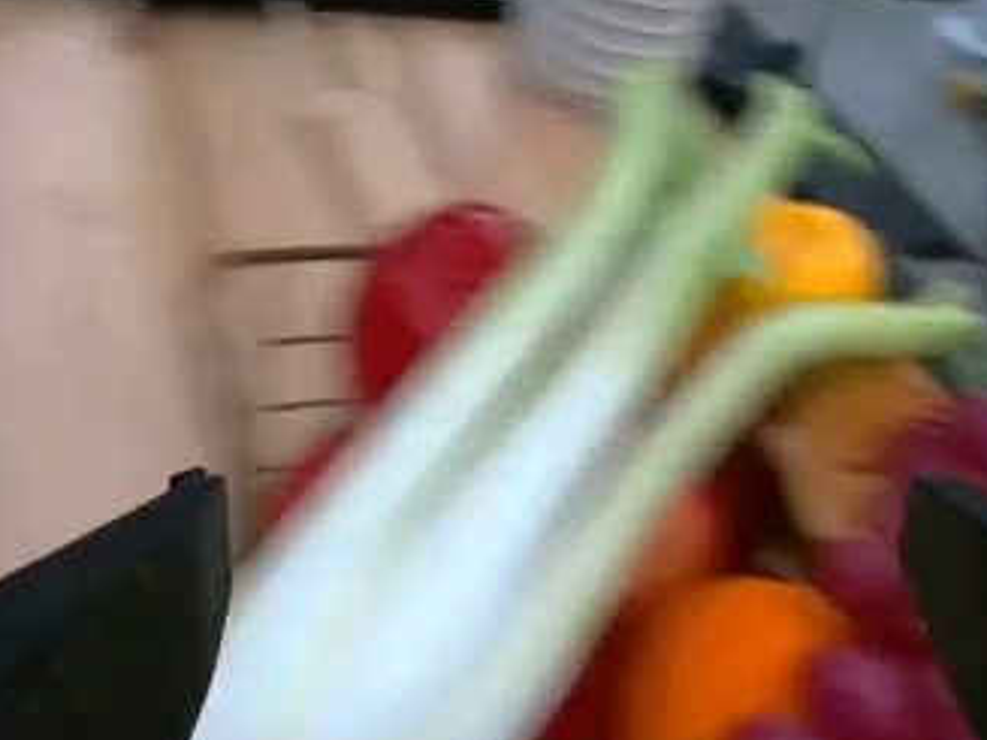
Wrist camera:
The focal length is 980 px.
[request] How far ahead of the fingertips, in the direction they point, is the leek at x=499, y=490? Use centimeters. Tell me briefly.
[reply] Roughly 7.7 cm ahead of the tips.
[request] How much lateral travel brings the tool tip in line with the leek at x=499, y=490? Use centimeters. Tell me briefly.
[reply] About 0.9 cm left.
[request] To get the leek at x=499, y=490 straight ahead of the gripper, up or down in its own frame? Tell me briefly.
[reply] The gripper should go down.
